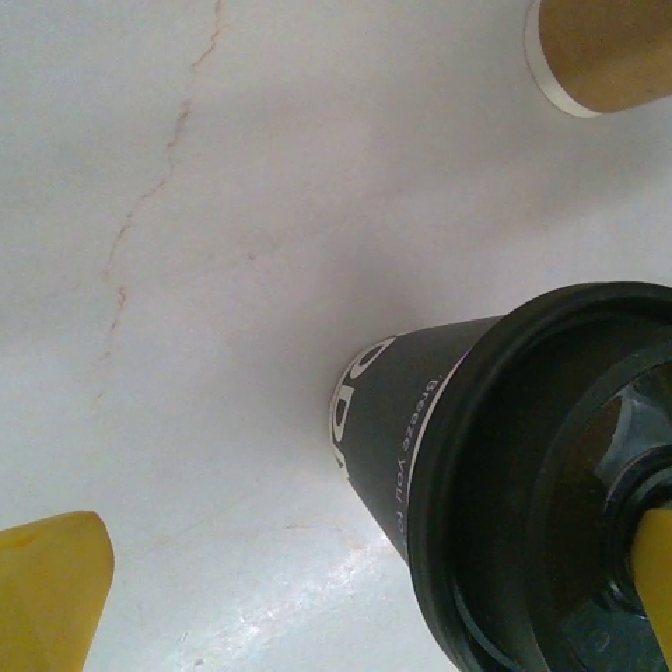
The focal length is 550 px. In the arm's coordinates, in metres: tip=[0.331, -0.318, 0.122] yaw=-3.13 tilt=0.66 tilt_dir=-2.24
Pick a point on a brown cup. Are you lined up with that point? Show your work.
Brown cup: pixel (604, 56)
Where the gripper would land if lowered straight down: (238, 453)
Gap right in the picture ≈ 0.126 m
Gap up in the picture ≈ 0.144 m
Picture right, in the arm's axes = (cos(yaw), sin(yaw)) = (cos(-3.13), sin(-3.13)) = (-1.000, -0.012)
Picture up, in the arm's axes = (-sin(yaw), cos(yaw)) = (0.012, -1.000)
Move = gap right * picture right + gap up * picture up = 0.126 * (-1.000, -0.012) + 0.144 * (0.012, -1.000) = (-0.124, -0.146) m
Goal = tip + move = (0.331, -0.318) + (-0.124, -0.146) = (0.207, -0.464) m
Distance to move = sqrt((-0.124)^2 + (-0.146)^2) = 0.192 m
Lined up (within 0.02 m)? 0.192 >= 0.02, so no
